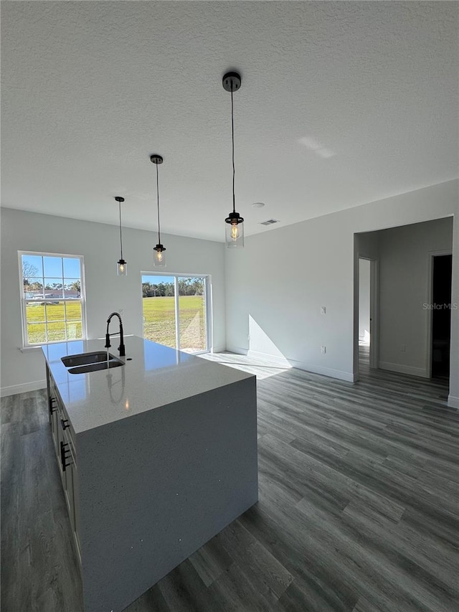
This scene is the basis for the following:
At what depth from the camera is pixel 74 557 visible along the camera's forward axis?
1519 mm

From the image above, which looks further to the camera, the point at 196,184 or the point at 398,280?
the point at 398,280

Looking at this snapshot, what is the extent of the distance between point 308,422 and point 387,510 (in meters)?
1.22

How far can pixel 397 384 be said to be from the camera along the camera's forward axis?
414 centimetres

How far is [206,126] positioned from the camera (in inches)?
80.5

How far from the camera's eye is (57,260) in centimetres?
433

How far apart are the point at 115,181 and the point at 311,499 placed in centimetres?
362

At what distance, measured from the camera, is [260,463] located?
2.32 metres

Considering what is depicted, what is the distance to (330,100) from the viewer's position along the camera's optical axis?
1782 millimetres

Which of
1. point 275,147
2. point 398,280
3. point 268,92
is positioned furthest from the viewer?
point 398,280

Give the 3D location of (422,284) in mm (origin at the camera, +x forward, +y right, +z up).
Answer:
(4449, 3341, 372)

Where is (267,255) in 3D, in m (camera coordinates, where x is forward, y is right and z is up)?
(5.57, 0.83, 1.10)

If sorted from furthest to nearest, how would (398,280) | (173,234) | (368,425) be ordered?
1. (173,234)
2. (398,280)
3. (368,425)

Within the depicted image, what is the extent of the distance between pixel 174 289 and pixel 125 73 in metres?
4.65

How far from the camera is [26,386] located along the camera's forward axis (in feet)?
13.4

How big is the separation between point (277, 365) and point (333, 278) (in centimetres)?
214

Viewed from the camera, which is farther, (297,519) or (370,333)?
(370,333)

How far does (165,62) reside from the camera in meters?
1.46

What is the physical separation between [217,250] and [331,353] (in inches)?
147

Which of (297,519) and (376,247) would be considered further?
(376,247)

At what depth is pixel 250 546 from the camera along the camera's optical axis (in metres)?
1.56

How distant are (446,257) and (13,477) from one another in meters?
6.91

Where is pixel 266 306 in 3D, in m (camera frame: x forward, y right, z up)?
(5.68, 0.82, -0.02)
